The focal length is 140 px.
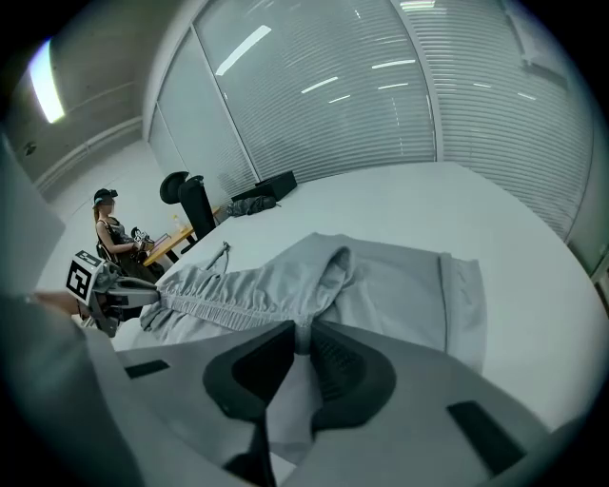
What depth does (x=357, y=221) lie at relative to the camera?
9.58 inches

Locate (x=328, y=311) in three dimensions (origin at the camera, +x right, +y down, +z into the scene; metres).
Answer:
(0.023, 0.064, 0.132)

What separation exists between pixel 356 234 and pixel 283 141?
2.505ft

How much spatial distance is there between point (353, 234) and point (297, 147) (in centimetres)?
70.0

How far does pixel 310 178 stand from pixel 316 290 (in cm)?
76.5

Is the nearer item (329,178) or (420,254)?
(420,254)

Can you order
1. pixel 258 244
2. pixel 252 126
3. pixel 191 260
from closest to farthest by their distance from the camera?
1. pixel 258 244
2. pixel 191 260
3. pixel 252 126

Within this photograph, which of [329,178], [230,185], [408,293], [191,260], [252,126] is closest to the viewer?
[408,293]

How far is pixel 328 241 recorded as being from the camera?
0.705ft

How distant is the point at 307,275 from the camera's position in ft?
0.495

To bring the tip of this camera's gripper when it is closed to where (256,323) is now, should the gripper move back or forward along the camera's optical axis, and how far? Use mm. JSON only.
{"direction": "forward", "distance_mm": 22}

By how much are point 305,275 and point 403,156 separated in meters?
0.684

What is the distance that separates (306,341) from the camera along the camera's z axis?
98 mm

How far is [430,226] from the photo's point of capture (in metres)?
0.170

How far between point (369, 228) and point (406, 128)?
0.579 meters

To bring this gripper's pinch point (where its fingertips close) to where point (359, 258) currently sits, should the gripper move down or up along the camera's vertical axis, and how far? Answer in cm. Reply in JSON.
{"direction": "up", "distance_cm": 3.8}

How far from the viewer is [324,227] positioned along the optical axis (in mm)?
260

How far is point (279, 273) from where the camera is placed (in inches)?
6.41

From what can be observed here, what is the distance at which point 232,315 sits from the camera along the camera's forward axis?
0.138m

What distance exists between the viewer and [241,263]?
253mm

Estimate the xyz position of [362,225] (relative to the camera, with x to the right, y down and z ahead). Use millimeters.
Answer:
(94, -34, 227)

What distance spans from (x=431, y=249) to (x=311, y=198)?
1.175ft

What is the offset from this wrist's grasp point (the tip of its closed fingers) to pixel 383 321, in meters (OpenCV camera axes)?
(0.073, 0.010, -0.004)

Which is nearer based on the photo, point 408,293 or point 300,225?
point 408,293

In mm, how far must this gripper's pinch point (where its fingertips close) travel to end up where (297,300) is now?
27

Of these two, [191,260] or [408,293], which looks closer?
[408,293]

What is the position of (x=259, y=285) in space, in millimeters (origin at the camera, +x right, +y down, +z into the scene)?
(-52, 45, 156)
